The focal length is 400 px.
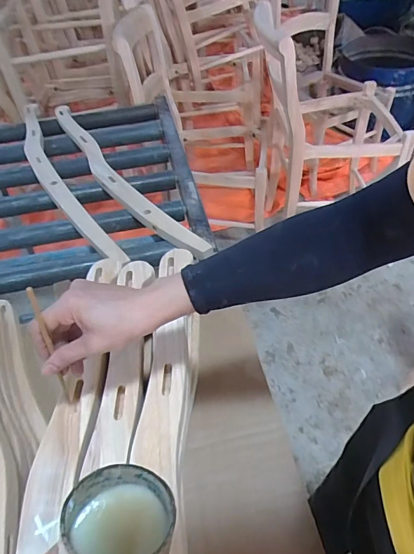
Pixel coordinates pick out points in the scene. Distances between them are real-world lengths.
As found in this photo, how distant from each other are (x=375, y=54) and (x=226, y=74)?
87.8 cm

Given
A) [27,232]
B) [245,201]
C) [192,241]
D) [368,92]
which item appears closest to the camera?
[192,241]

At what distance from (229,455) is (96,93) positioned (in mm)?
1900

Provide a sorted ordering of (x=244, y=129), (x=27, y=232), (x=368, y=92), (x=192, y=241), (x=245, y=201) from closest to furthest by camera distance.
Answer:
(x=192, y=241)
(x=27, y=232)
(x=368, y=92)
(x=244, y=129)
(x=245, y=201)

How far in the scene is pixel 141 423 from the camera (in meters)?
0.444

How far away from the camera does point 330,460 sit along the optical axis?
1.241 meters

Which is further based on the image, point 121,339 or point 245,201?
point 245,201

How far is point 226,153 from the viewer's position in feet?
8.000

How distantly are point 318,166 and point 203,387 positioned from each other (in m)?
1.702

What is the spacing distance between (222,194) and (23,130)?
103.8 centimetres

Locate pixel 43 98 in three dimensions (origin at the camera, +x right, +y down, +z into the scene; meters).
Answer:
(-0.789, -0.860, 1.916)

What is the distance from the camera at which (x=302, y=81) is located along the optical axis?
6.898 feet

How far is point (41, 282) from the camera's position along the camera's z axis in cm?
93.8

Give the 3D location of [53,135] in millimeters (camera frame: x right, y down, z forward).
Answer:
(-532, -491, 1382)

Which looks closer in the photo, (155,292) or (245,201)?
(155,292)

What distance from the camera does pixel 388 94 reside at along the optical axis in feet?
6.651

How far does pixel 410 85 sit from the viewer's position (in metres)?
2.149

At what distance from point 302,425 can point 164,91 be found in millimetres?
1454

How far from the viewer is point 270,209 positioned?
209.0 centimetres

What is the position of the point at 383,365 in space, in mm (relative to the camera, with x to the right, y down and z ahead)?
(652, 325, 1474)

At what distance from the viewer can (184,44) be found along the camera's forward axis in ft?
6.215

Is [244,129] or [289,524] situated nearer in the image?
[289,524]

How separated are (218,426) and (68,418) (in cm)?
26.1
